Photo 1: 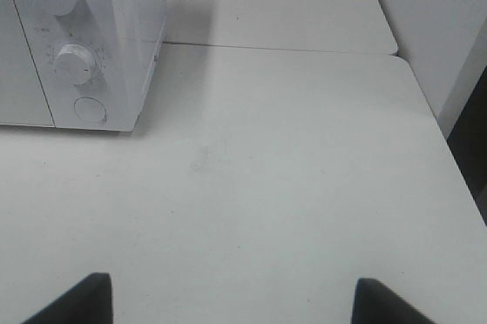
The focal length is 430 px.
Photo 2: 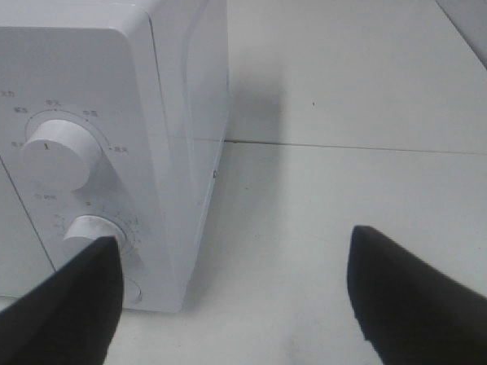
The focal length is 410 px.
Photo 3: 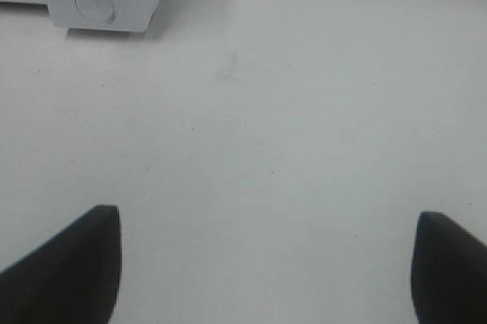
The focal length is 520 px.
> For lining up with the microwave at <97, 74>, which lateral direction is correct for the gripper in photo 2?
left
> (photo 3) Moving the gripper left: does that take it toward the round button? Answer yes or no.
yes
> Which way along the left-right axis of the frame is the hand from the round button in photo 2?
right
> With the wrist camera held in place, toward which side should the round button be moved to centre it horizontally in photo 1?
right
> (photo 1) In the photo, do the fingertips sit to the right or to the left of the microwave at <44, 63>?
right
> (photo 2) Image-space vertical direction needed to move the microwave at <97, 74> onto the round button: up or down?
down
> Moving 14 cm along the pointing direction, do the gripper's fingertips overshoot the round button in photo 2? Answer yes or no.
yes
